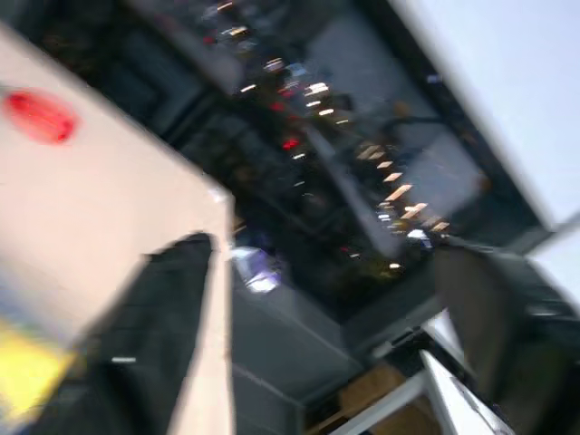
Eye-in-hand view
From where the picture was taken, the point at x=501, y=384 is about 73 mm away.
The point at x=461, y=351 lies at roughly 86 mm from the camera.
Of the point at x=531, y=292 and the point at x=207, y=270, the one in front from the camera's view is the point at x=531, y=292.
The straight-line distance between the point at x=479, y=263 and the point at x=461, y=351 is 24 mm.
